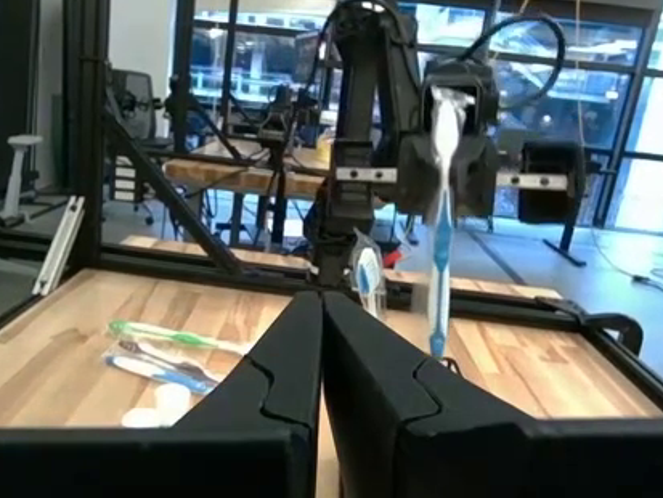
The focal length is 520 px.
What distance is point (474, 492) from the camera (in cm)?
4.8

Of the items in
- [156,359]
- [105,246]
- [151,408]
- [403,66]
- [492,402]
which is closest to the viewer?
[492,402]

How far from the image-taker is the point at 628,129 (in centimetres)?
432.1

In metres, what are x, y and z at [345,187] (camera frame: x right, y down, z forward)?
(0.018, -0.083, 0.700)

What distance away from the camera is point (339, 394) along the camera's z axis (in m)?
0.09

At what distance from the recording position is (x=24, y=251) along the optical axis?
74.0cm

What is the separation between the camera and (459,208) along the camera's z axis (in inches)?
14.45

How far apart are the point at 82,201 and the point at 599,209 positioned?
4595 millimetres

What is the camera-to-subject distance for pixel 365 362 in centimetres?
7.6

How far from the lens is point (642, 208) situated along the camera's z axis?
4502 millimetres

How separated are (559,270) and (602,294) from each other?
0.41 metres

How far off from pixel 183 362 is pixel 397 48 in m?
0.41

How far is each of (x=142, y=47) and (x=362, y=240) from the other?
10.950 feet

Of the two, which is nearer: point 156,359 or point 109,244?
point 156,359

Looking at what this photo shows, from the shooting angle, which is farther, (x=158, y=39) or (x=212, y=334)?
(x=158, y=39)

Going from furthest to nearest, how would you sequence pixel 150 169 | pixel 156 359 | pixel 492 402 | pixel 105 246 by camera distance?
pixel 105 246 → pixel 150 169 → pixel 156 359 → pixel 492 402

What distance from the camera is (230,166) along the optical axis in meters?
1.71

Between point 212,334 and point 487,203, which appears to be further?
point 212,334

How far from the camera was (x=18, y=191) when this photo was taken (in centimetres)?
223.0

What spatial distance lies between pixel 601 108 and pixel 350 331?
4.80m

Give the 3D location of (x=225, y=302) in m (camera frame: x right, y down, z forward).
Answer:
(-0.141, 0.071, 0.689)

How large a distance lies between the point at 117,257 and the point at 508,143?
1.891 feet

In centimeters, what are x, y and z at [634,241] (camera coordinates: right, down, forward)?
(250.1, -6.6, 458.5)
